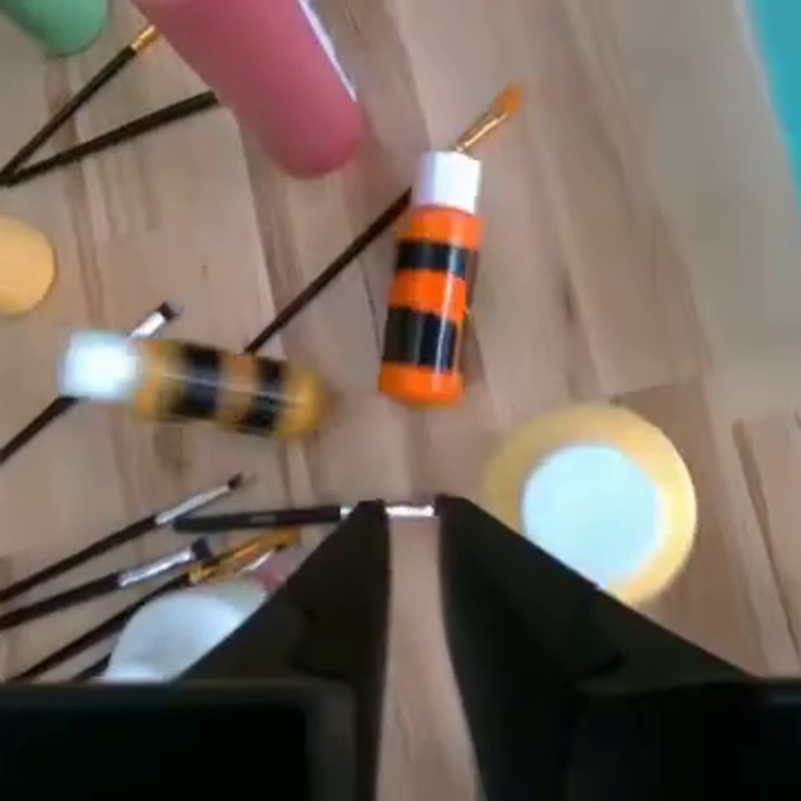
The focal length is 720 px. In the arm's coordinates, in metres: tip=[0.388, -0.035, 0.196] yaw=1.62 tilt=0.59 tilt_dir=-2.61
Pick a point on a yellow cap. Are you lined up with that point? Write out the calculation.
Yellow cap: at (592, 501)
Spot straight below the gripper: (526, 515)
Offset right in the image ≈ 0.025 m
Offset up in the image ≈ 0.004 m
Image right, in the arm's axes = (cos(yaw), sin(yaw)) = (cos(1.62), sin(1.62)) = (-0.049, 0.999)
Image up, in the arm's axes = (-sin(yaw), cos(yaw)) = (-0.999, -0.049)
Move = offset right · image right + offset up · image up = 0.025 · (-0.049, 0.999) + 0.004 · (-0.999, -0.049) = (-0.005, 0.025) m
New position = tip + move = (0.388, -0.035) + (-0.005, 0.025) = (0.383, -0.010) m
Length of the move = √((-0.005)² + 0.025²) = 0.025 m
Lined up (within 0.02 m)? 0.025 ≥ 0.02, so no
